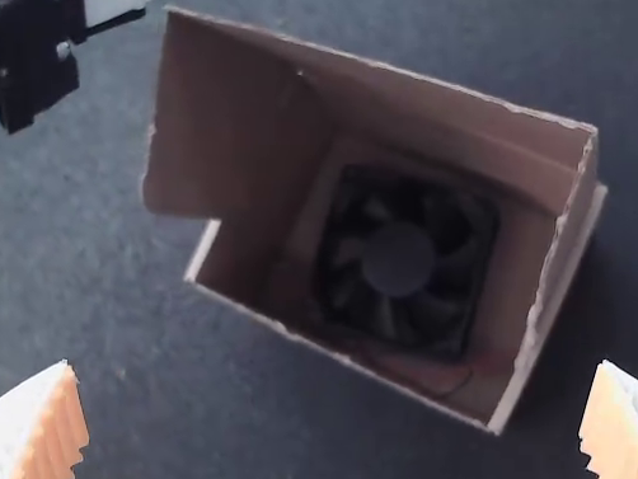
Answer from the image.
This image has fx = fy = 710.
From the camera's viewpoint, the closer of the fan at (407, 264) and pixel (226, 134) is pixel (226, 134).
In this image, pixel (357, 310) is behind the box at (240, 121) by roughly 5.7 cm.
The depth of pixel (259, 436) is 41.4 cm.
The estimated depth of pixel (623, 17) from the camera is 41.1 cm.
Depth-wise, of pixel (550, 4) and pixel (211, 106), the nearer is pixel (211, 106).
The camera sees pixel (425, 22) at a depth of 45.0 cm.
